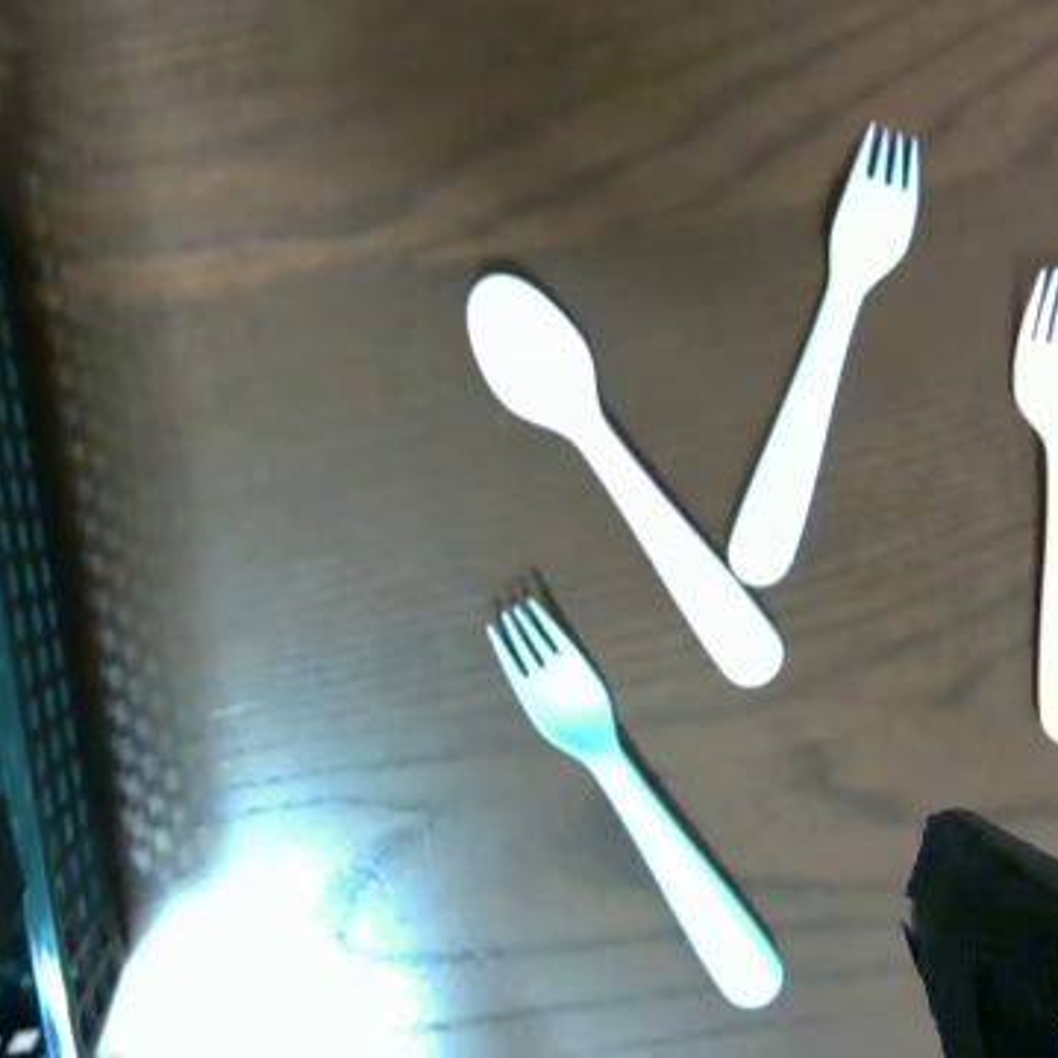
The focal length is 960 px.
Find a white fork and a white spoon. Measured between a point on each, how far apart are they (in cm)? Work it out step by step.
White fork: pixel (1056, 327), depth ≈ 32.0 cm
White spoon: pixel (527, 339), depth ≈ 30.7 cm
Difference across the image ≈ 18.1 cm
Depth difference = 32.0 - 30.7 = 1.3 cm
Straight-line distance = sqrt(difference across the image^2 + depth difference^2) = sqrt(18.1^2 + 1.3^2) = 18.1 cm
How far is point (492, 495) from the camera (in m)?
0.315
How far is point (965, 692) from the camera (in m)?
0.325
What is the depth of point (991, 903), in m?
0.081
